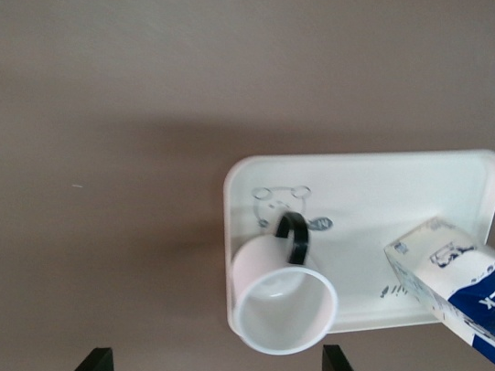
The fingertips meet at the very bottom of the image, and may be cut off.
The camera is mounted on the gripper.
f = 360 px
How far left or right should I steer the arm to line up with the milk at pixel (468,290) in millimeters? Reply in plain English. It's 205 mm to the right.
I need to center on the tray at pixel (360,185). Shift left or right? Reply in plain English. Right, that's it.
What is the up/down distance the TCP must travel in the tool frame to align with the tray at pixel (360,185) in millimeters? Reply in plain English. Offset is 81 mm up.
Does the TCP fall short of the tray at pixel (360,185) after 530 mm along its heading? Return a boolean. False
How far left/right must the TCP travel to sit in line with the cup at pixel (281,302) in millimeters? Reply in plain English. Maybe 55 mm to the right.
What advance is still needed to bring the fingertips level with the milk at pixel (468,290) in millimeters? Reply in plain English. That'd be 139 mm.
how much further forward from the fingertips to the cup at pixel (281,302)
Measure in millimeters. Reply in plain English. Something like 245 mm.
